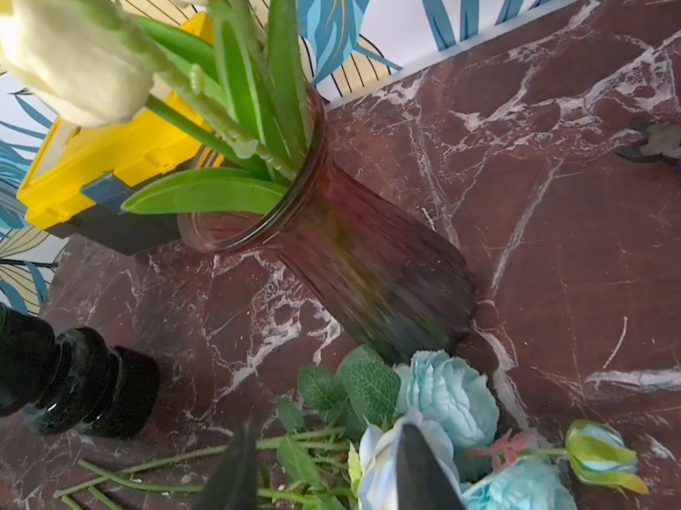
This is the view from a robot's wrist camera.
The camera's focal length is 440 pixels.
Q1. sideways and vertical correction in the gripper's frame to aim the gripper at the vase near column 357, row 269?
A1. 1.9 centimetres right, 6.5 centimetres down

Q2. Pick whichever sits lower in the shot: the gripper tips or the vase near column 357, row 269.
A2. the gripper tips

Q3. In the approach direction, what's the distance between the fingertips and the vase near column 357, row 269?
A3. 15.1 centimetres

